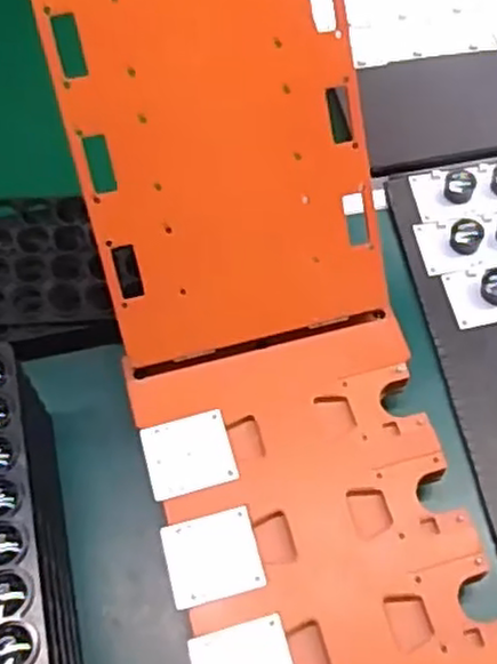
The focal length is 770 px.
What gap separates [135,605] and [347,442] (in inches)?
5.93

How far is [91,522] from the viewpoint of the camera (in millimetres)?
455

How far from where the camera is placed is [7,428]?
15.50 inches

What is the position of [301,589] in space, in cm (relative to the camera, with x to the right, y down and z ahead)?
(2.7, 13.4, 39.8)

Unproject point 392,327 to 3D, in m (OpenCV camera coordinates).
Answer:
(0.089, -0.003, 0.474)

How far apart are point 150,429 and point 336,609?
0.469 ft

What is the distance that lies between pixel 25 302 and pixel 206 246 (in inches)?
5.27

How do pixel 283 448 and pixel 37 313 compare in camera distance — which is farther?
pixel 37 313

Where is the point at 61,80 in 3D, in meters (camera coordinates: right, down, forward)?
(-0.096, -0.129, 0.405)

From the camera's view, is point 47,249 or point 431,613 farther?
point 47,249

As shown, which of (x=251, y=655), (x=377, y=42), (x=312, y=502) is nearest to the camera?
(x=251, y=655)

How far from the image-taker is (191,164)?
42.7 cm

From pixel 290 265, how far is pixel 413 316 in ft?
0.355

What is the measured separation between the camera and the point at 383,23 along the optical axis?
64.1 centimetres

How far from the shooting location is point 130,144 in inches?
16.39

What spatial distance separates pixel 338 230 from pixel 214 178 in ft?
0.257

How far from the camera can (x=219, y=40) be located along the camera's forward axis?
0.412 meters

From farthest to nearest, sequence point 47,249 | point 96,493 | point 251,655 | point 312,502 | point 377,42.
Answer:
point 377,42 → point 47,249 → point 96,493 → point 312,502 → point 251,655

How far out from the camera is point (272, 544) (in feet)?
1.347

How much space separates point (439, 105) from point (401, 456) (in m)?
0.309

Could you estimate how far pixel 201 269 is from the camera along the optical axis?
1.457 ft

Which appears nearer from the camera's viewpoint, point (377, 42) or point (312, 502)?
point (312, 502)

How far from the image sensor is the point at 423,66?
61.9cm
